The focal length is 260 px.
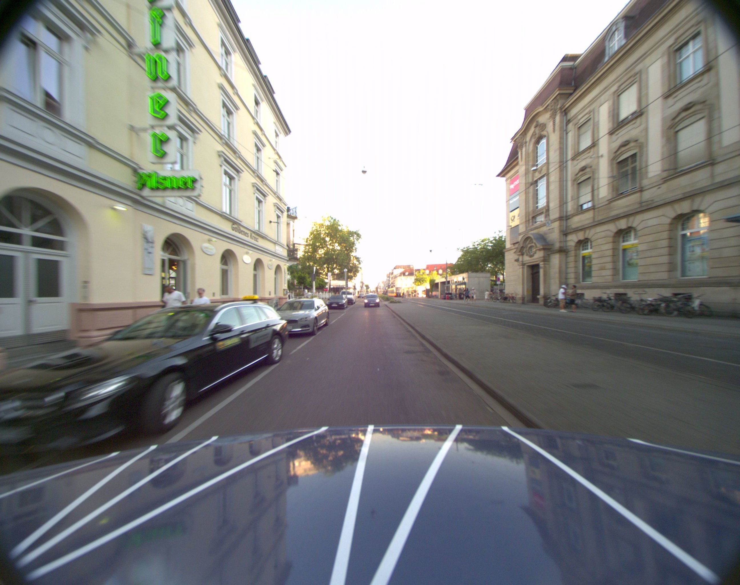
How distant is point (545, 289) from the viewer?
23.6 meters

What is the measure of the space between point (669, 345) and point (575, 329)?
3242 millimetres

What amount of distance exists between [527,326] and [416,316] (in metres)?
6.25

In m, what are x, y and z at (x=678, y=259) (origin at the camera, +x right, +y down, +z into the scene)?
(17.24, -2.03, 14.58)

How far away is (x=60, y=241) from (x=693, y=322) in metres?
23.2

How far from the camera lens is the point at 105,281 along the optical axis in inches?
279

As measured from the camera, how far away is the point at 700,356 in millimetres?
6068

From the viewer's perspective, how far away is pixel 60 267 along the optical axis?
6.46 meters

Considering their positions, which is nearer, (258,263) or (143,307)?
(143,307)

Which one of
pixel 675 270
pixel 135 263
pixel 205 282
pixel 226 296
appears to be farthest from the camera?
pixel 675 270

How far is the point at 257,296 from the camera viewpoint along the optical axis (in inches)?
699

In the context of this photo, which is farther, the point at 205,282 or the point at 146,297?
the point at 205,282

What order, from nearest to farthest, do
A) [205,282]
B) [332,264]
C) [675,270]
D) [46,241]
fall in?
1. [46,241]
2. [205,282]
3. [675,270]
4. [332,264]

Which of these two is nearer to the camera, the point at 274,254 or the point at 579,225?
the point at 274,254

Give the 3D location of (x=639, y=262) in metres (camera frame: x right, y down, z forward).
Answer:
(16.79, -2.03, 16.28)

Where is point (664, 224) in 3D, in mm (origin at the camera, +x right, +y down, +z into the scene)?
(16764, -4066, 14885)

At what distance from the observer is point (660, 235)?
15.1 metres

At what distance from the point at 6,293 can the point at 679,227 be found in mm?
26849

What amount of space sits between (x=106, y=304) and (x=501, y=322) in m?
14.9

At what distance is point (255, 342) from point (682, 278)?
72.0ft

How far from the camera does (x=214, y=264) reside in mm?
12155

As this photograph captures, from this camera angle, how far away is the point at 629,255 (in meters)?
17.5

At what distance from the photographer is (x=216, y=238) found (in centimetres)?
1229
